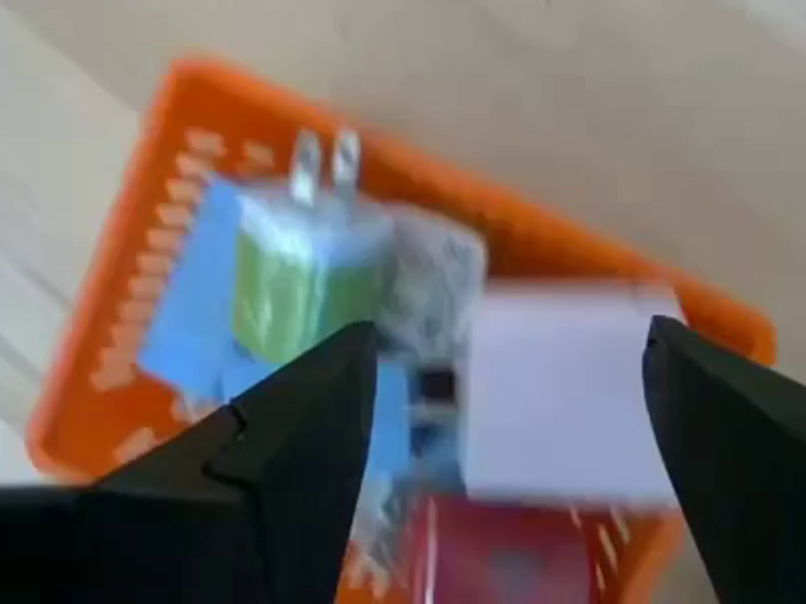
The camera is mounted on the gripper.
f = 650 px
Prompt: Which image half, right or left, should the arm drop a lid in so it is on the other side from the pale blurred block at pixel (558, 382)?
Response: Left

Prompt: A mislabeled point sits on the light green charger adapter at pixel (297, 263) although it was supposed to mark the pale blurred block at pixel (558, 382). Is the mistake an offset to the right or left?
Response: Left

Prompt: When the gripper slides sideways to push the light green charger adapter at pixel (297, 263), which side of the gripper trails, right or left, from the camera's view?
Response: Right

